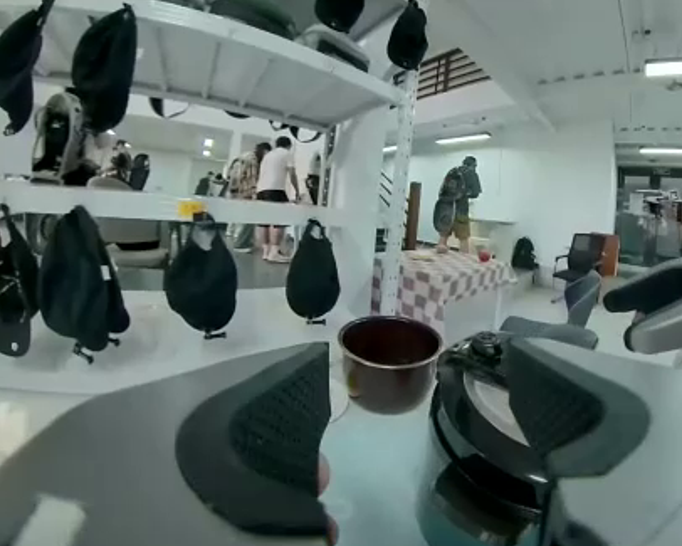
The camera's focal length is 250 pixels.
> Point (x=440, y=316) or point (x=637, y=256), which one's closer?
Point (x=440, y=316)
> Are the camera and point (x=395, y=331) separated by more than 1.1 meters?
No
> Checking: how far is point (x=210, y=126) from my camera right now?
5.02 meters
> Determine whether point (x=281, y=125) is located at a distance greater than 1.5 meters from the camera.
No
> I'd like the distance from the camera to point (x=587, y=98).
1.73 meters
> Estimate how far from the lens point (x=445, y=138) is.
4.27 meters
